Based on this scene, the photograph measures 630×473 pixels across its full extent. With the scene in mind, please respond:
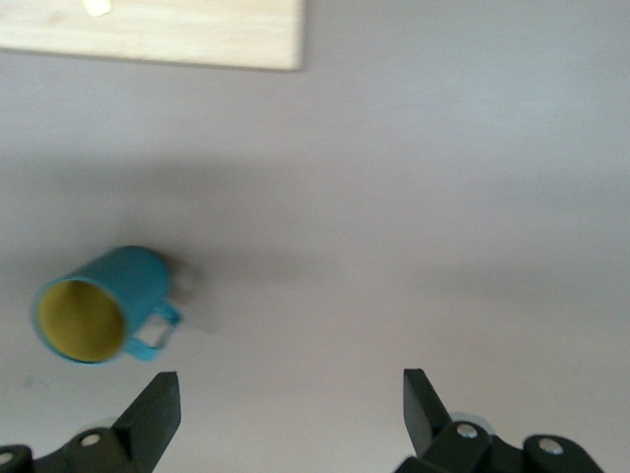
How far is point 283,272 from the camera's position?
40.2cm

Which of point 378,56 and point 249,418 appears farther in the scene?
point 249,418

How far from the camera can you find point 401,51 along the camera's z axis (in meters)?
0.344

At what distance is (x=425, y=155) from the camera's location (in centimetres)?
36.7

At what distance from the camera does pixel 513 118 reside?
1.170ft

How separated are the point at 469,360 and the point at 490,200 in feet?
0.595

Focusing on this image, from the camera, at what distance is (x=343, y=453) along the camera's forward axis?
0.462 meters

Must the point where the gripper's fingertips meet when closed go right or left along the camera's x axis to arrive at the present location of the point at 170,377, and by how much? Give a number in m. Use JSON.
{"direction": "left", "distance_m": 0.044}

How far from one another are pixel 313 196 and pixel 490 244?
0.188 meters

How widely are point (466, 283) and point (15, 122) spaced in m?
0.477

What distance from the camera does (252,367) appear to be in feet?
1.424

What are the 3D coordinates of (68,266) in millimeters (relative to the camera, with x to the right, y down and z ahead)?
(-265, 30, 402)

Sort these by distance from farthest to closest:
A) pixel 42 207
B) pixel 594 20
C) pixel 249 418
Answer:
1. pixel 249 418
2. pixel 42 207
3. pixel 594 20

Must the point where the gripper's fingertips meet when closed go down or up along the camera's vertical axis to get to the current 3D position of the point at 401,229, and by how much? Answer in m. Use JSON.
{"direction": "up", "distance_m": 0.069}

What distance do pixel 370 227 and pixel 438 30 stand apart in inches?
7.47

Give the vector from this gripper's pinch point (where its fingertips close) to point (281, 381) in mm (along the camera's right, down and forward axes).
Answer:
(-31, 106, 275)

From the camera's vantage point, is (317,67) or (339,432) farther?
(339,432)

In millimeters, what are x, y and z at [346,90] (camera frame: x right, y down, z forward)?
(27, -137, 353)

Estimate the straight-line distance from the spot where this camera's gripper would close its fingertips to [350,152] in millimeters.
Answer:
253

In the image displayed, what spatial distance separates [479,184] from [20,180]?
45.8 centimetres

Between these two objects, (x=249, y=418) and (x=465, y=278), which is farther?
(x=249, y=418)

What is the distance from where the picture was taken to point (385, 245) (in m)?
0.392

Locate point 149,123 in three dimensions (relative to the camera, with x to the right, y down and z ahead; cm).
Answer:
(-16.1, -10.9, 36.2)

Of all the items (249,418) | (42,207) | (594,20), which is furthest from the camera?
(249,418)

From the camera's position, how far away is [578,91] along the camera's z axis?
34.9 centimetres

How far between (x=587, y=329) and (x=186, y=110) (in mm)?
477

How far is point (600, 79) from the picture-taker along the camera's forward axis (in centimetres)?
34.6
